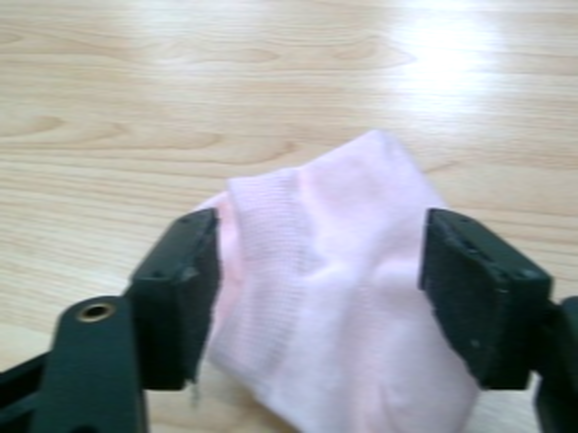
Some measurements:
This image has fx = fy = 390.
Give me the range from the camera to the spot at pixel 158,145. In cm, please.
17.7

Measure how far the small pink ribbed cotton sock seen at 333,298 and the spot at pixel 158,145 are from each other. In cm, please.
11.7

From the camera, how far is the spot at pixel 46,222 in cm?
16.1

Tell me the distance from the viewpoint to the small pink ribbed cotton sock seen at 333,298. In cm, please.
10.0

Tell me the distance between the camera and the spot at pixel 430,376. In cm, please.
9.2

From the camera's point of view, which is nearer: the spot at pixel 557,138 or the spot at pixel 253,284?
spot at pixel 253,284

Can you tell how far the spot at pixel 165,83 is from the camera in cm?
20.0

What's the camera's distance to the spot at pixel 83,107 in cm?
19.7

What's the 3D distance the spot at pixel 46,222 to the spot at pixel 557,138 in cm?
21.0

